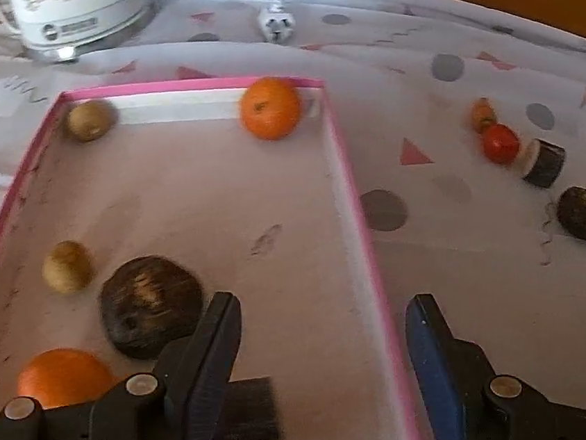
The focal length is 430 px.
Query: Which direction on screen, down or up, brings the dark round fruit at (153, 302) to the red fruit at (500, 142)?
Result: up
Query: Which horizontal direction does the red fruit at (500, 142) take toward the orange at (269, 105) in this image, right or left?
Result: left
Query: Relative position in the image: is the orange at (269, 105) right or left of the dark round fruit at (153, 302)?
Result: right
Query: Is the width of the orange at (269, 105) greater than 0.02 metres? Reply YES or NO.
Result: YES
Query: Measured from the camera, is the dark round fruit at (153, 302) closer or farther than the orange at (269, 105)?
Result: closer
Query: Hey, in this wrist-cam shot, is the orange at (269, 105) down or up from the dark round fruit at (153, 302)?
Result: up
